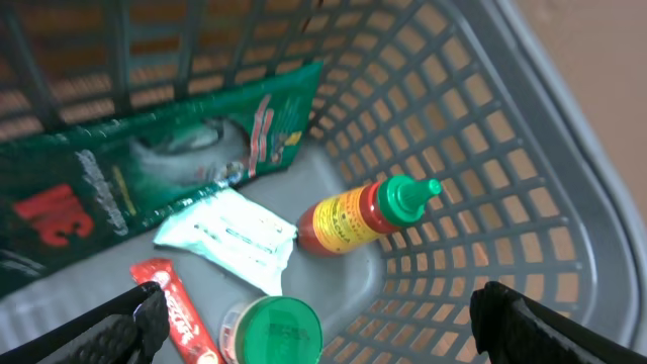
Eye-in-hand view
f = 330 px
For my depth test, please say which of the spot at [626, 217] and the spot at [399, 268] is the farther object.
Looks like the spot at [399, 268].

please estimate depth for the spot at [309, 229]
Depth: 341 mm.

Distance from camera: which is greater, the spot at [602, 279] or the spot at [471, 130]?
I think the spot at [471, 130].

